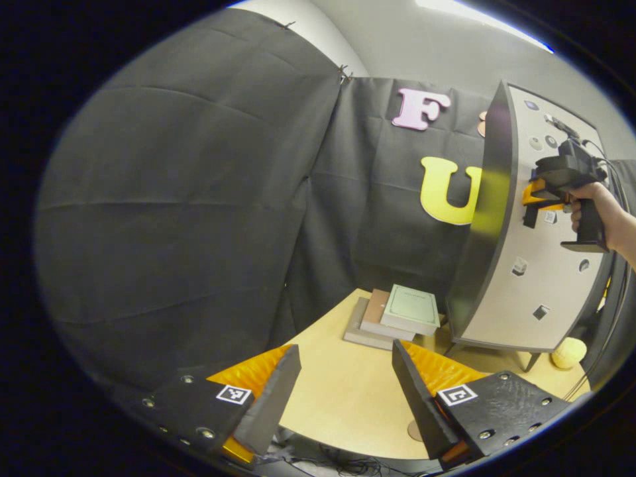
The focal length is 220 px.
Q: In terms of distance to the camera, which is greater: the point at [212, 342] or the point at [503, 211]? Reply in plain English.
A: The point at [212, 342], it's more distant.
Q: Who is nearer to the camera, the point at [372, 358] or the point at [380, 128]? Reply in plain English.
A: Looks like the point at [372, 358].
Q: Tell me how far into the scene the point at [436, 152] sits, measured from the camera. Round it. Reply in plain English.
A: I'd say 79 centimetres.
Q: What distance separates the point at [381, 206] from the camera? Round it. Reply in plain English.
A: 89 centimetres from the camera.
